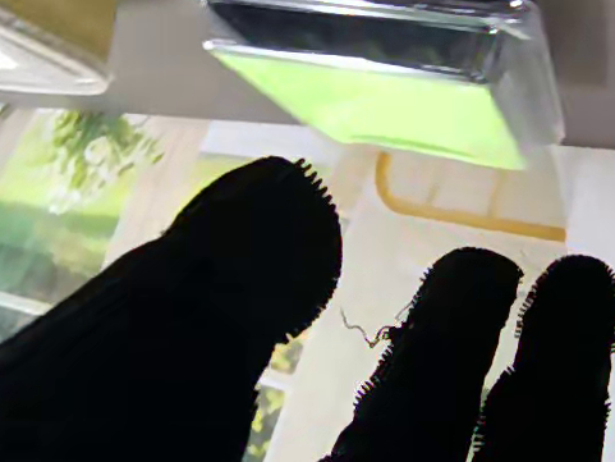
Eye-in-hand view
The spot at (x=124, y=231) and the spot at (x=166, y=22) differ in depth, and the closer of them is the spot at (x=166, y=22).
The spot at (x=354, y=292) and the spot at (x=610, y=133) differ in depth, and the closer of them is the spot at (x=610, y=133).
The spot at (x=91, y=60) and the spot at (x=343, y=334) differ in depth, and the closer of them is the spot at (x=91, y=60).
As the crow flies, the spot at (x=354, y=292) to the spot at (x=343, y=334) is 3.2 cm.
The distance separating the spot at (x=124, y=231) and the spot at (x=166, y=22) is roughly 28.8 cm.
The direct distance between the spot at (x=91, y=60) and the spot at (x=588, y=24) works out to 26.5 cm.
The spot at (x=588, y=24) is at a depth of 30.1 cm.
